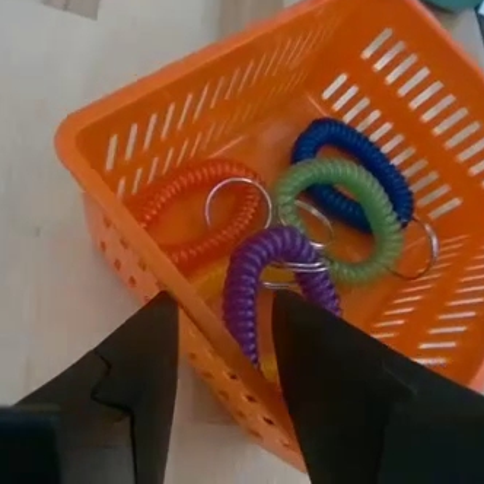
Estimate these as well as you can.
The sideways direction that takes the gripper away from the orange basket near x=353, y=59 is left.
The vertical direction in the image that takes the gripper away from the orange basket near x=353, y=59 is down.
